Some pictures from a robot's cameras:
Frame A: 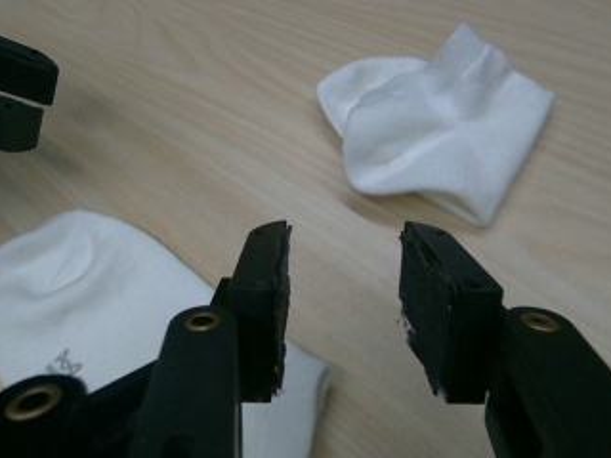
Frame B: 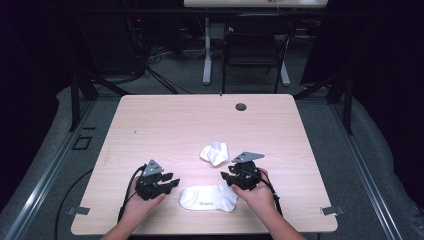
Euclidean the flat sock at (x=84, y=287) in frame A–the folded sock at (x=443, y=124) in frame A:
17.4 centimeters.
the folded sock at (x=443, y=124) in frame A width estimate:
9.8 centimeters.
